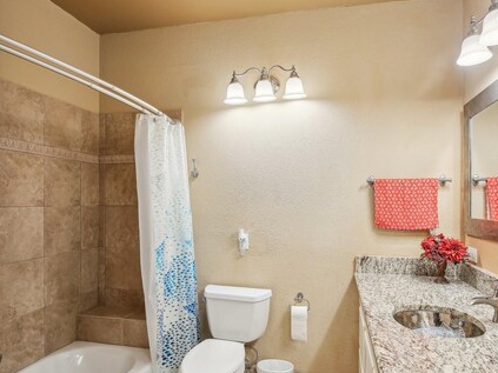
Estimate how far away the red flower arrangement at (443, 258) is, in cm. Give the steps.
Endpoints: (442, 234), (442, 282)
Actual span: about 27.9 cm
Span in the image = 282 - 234 = 48 px
Focal length: about 320 px
Depth = focal length * actual span / span in the image = 320 * 27.9 / 48 = 186.0 cm
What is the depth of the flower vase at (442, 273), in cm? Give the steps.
Endpoints: (441, 260), (442, 283)
Actual span: about 13.5 cm
Span in the image = sqrt((442 - 441)^2 + (283 - 260)^2) = 23 px
Depth = focal length * actual span / span in the image = 320 * 13.5 / 23 = 187.8 cm
